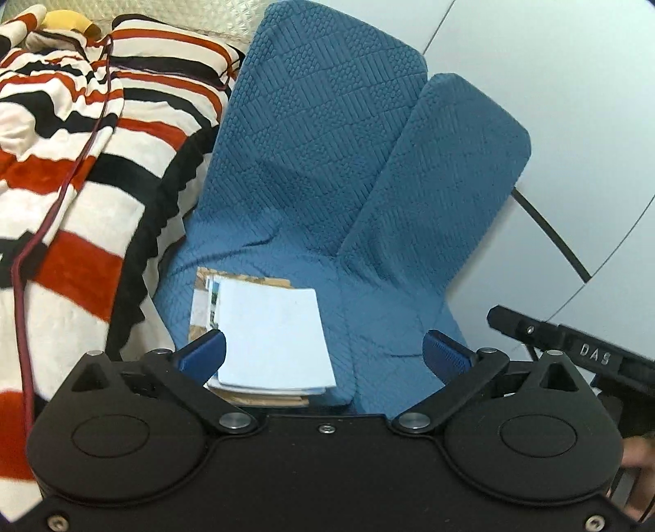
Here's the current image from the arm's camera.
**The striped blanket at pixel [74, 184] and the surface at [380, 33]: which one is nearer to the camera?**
The striped blanket at pixel [74, 184]

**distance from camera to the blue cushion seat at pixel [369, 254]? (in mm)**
Around 741 millimeters

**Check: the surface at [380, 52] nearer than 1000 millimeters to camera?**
Yes

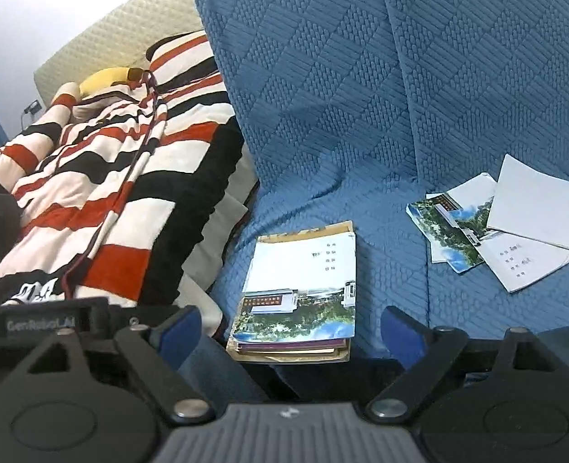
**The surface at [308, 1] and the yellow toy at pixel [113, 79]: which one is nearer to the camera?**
The surface at [308, 1]

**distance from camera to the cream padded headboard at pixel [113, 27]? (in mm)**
Around 1419 millimeters

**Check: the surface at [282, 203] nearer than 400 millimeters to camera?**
No

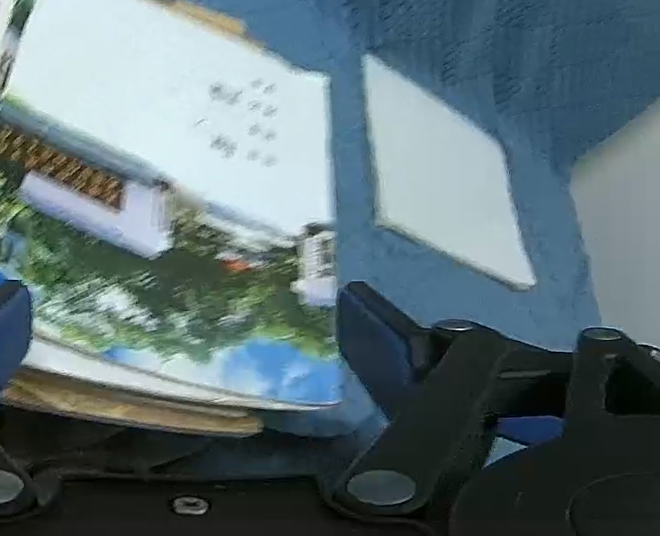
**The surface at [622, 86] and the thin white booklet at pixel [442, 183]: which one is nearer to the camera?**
The thin white booklet at pixel [442, 183]

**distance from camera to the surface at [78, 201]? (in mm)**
Around 256 millimeters

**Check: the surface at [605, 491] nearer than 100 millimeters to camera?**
Yes

